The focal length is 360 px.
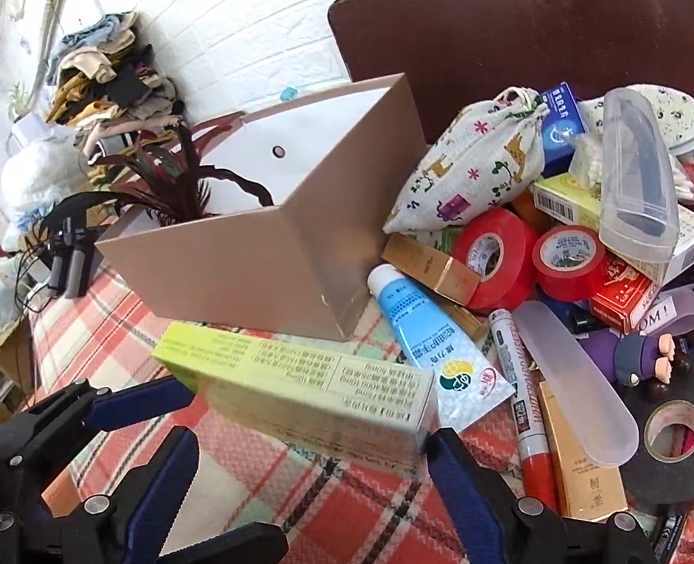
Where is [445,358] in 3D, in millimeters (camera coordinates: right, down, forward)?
(60, 45, 209)

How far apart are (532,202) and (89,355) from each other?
50.9 cm

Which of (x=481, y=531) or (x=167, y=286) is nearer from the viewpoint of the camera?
(x=481, y=531)

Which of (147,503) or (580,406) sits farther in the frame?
(580,406)

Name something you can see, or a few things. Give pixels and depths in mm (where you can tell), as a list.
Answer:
- blue-white tube [421,333]: 226 mm
- clear case [639,192]

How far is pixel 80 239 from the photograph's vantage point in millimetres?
513

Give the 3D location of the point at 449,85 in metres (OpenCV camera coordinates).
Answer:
(0.143, -0.272, 0.431)

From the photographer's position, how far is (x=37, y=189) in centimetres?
87.5

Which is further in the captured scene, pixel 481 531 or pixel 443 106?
pixel 443 106

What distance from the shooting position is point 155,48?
0.662 metres

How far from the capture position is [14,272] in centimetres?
87.6

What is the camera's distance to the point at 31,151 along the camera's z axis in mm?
829

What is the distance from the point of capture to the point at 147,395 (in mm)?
150

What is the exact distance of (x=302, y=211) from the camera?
0.672ft

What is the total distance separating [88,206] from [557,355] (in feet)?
1.276

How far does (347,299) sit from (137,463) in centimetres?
21.0

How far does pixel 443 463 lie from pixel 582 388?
9.4 centimetres

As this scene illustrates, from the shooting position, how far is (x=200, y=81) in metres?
0.693
